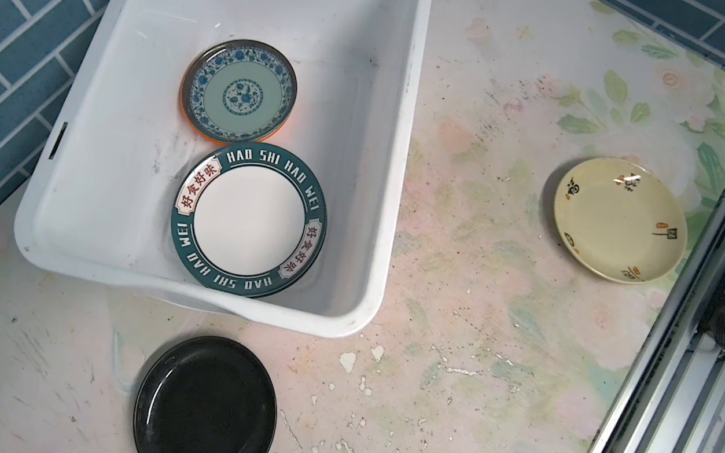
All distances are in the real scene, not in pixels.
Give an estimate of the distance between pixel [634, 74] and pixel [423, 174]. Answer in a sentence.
Between pixel [634, 74] and pixel [423, 174], the distance is 33.5 cm.
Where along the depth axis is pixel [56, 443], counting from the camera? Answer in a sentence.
The camera sees pixel [56, 443] at a depth of 35.7 cm.
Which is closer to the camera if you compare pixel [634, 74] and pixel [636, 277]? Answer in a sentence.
Depth-wise, of pixel [634, 74] and pixel [636, 277], the nearer is pixel [636, 277].
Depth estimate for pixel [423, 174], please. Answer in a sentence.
Seen from the camera, pixel [423, 174] lies at a depth of 52.1 cm.
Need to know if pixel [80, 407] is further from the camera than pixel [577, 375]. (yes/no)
No.
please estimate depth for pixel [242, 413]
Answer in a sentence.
Looking through the camera, pixel [242, 413] is about 38.6 cm away.
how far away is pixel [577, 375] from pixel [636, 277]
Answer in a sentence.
Measured in 3D, the distance from pixel [636, 277] to pixel [577, 375] is 13.4 cm.
